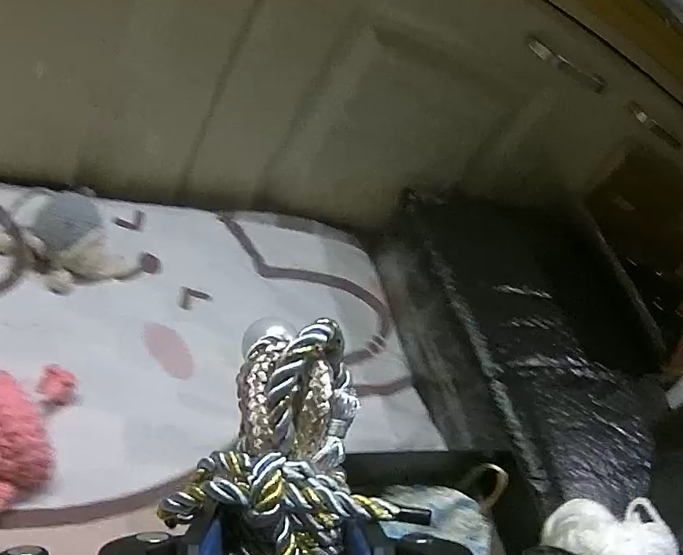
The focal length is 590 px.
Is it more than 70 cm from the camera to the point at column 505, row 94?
no
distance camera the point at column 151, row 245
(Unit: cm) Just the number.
41
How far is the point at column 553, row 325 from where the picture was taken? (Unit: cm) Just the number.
46
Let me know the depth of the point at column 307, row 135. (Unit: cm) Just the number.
43
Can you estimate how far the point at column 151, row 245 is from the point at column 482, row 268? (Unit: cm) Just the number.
25
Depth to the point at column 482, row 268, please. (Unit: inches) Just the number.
18
